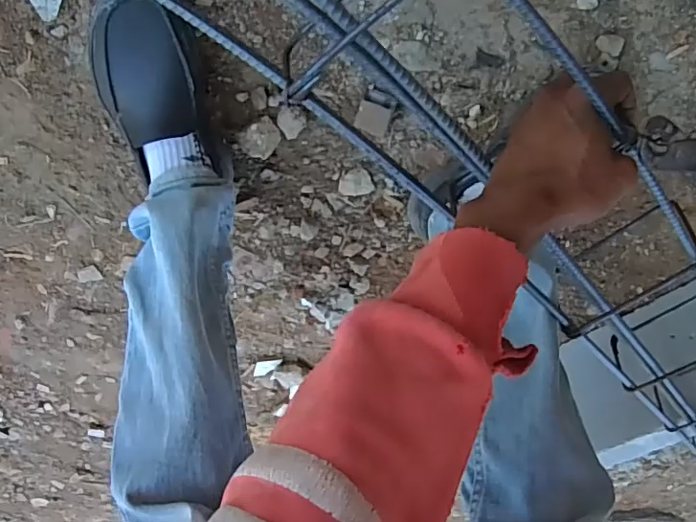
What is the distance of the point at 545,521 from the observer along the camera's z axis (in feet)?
1.275

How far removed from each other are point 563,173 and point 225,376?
0.989 ft

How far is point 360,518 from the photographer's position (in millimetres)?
201

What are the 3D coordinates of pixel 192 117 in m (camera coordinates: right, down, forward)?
(-0.145, -0.139, 0.533)

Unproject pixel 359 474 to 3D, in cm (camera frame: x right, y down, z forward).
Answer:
(0.4, 8.0, 21.1)

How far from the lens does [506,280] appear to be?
286 mm

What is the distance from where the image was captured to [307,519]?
192 millimetres

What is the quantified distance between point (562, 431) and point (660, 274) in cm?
47.9

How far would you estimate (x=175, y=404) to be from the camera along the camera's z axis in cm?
43.1

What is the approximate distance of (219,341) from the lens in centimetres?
47.9

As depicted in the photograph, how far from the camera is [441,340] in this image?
26.2cm

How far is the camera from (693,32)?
0.516 metres

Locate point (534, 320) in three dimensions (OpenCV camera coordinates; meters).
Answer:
(0.162, 0.049, 0.493)

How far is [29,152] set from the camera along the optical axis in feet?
1.984
